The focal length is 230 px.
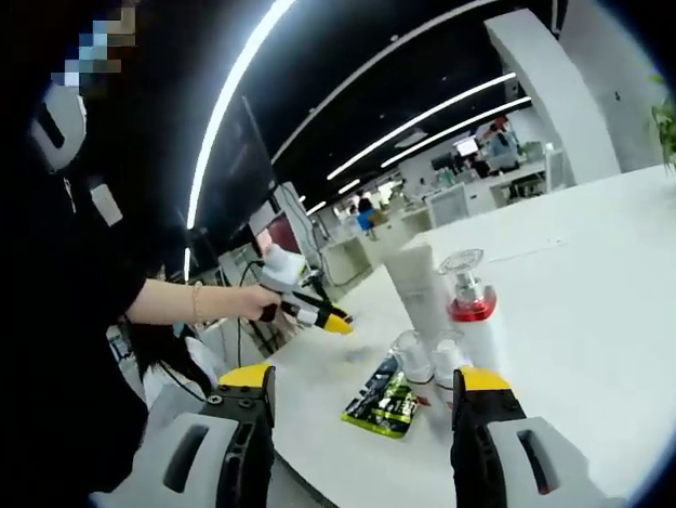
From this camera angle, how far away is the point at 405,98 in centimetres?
333.0

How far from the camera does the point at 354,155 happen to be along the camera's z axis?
16.587 ft

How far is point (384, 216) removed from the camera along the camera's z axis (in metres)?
3.110

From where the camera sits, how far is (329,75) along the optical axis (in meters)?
2.316

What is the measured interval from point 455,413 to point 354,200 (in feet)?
17.932

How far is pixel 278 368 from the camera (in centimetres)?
51.2

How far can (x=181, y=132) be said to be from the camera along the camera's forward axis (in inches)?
75.22

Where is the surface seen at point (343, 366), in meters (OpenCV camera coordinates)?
(0.008, 0.215, 0.400)

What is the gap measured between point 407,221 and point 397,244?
333 millimetres

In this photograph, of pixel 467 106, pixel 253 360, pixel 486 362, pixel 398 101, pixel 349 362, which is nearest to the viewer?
pixel 486 362

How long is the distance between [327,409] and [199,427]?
308 mm

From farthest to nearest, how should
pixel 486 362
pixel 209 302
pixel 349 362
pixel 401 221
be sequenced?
1. pixel 401 221
2. pixel 349 362
3. pixel 209 302
4. pixel 486 362

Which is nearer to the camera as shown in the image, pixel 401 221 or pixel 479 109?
pixel 401 221

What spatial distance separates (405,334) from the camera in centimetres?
18.9

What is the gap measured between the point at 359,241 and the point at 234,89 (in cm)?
254.5

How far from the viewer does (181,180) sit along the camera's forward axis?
266.4 centimetres

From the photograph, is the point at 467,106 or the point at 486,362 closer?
the point at 486,362

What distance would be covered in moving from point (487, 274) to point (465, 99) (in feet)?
17.424

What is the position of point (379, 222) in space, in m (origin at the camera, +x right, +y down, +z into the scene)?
(0.571, -0.440, 3.139)

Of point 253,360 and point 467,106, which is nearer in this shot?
point 253,360

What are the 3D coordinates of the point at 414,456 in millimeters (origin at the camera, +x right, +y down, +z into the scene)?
(74, 208, 155)

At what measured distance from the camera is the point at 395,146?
5114 mm

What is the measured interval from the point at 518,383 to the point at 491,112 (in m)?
6.310
